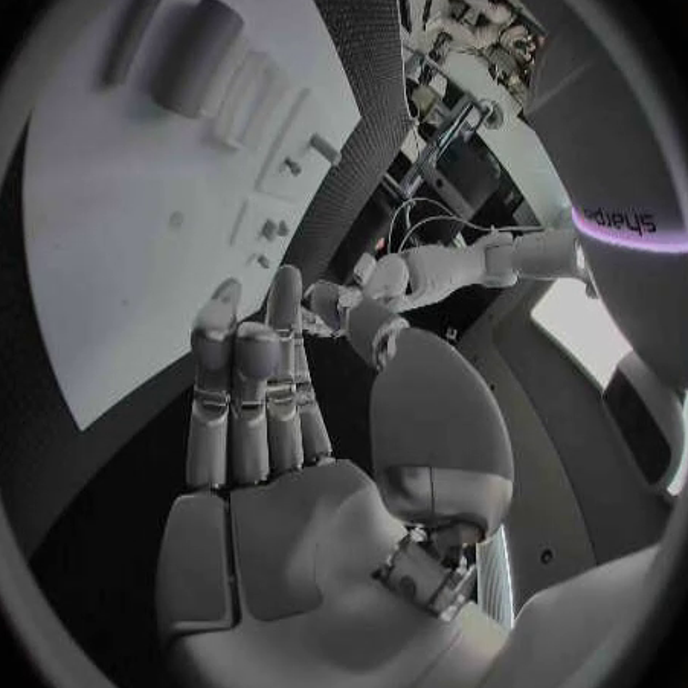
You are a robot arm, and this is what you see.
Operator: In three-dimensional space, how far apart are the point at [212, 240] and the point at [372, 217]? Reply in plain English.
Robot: Straight-line distance, the point at [212, 240] to the point at [372, 217]: 1321 millimetres.
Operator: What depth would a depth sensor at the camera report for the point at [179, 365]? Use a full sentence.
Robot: The range from the camera to the point at [179, 365] is 264 millimetres.
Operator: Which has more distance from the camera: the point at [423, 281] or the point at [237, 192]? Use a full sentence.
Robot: Ranking the point at [237, 192] and the point at [423, 281] by depth, the farther comes out as the point at [423, 281].
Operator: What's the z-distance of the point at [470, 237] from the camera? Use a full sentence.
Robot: The distance between the lens and the point at [470, 237] is 2196 millimetres.
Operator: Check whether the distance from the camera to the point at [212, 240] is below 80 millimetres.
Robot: No.
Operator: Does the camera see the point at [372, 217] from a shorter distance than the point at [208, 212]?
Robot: No.
